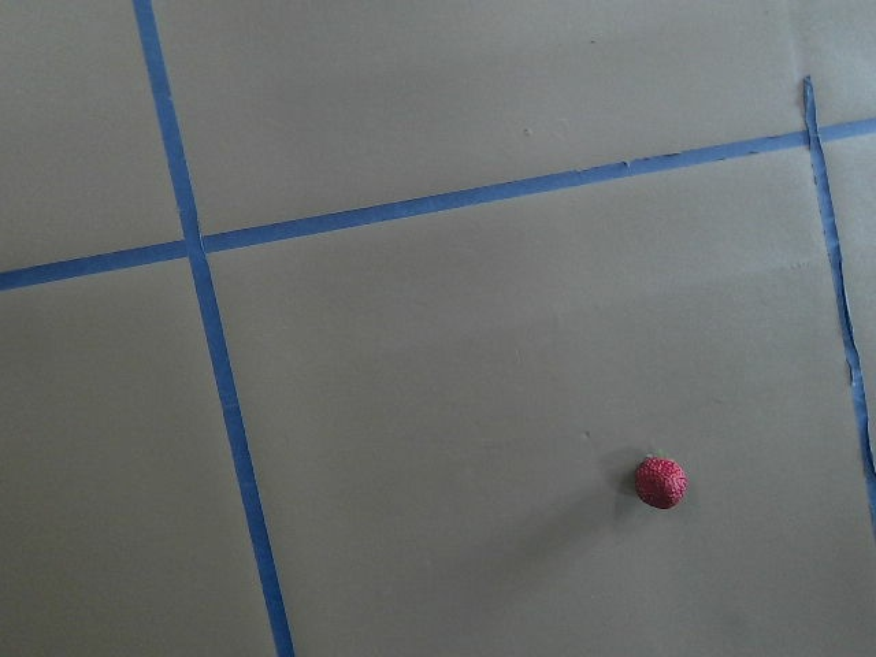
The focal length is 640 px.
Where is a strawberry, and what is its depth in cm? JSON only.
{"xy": [661, 479], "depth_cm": 37.7}
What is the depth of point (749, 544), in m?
0.42
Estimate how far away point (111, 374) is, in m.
0.35
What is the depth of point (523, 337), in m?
0.39
